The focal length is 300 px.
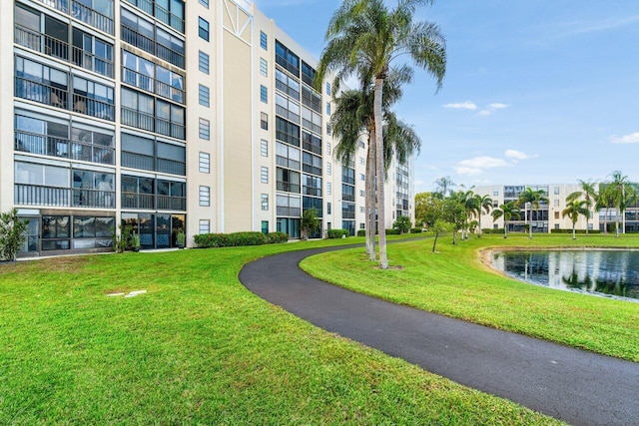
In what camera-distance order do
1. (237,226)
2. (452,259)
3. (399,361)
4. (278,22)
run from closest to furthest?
(399,361)
(452,259)
(237,226)
(278,22)

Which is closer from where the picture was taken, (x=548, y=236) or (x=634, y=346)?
(x=634, y=346)

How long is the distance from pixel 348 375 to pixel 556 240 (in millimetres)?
53915

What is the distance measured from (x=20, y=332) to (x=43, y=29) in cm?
1969

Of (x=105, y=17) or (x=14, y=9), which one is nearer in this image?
(x=14, y=9)

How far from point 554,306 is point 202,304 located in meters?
8.80

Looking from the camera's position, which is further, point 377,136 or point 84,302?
point 377,136

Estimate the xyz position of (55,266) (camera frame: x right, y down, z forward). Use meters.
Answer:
(-11.02, 2.25, 12.55)

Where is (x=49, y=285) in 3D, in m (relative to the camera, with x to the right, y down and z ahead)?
(-8.18, 2.21, 9.12)

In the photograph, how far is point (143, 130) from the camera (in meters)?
21.0

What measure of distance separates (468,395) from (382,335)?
2.18 m

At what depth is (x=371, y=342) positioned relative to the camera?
17.5 feet

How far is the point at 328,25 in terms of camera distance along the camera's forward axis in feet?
46.8

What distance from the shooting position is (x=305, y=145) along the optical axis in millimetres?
37219

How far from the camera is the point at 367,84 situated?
18.7m

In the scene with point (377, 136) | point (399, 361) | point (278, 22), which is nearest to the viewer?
point (399, 361)

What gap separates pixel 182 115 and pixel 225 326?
22434 mm

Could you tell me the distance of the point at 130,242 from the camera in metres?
19.8

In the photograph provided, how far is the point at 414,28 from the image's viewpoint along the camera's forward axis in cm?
1345

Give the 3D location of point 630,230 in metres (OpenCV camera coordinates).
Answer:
(74.48, 4.30, 72.06)

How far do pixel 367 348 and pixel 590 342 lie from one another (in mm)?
3891

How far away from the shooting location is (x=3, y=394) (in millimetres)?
3539

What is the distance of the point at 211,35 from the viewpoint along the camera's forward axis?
25656 mm
